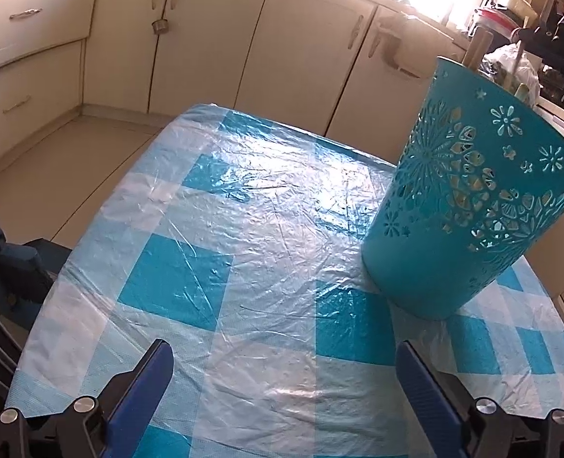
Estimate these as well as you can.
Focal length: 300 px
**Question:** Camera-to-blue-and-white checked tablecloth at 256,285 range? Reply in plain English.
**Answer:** Approximately 17.9 cm.

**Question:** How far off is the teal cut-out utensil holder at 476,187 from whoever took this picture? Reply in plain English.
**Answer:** I'd estimate 13.5 cm.

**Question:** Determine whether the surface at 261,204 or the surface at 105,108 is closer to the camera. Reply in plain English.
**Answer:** The surface at 261,204.

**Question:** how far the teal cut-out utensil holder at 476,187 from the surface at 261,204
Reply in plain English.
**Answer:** The distance is about 15.9 cm.

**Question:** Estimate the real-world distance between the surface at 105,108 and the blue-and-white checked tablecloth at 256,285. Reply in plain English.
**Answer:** 136.5 cm

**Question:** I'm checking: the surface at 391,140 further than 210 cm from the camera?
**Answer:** no

